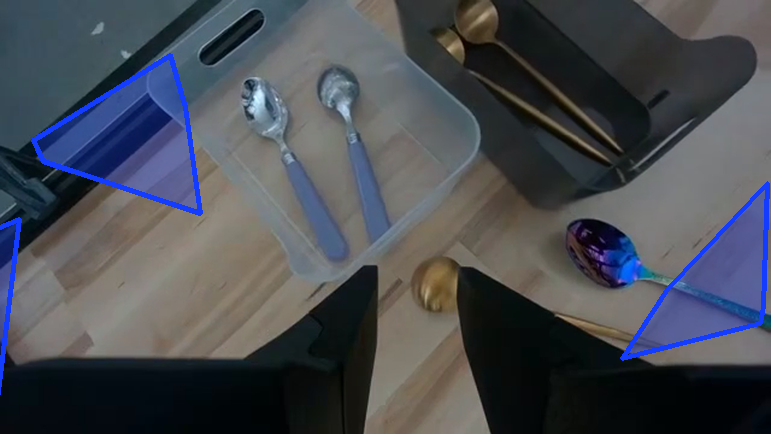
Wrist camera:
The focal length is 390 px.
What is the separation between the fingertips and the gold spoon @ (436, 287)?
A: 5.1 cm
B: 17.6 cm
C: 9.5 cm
B
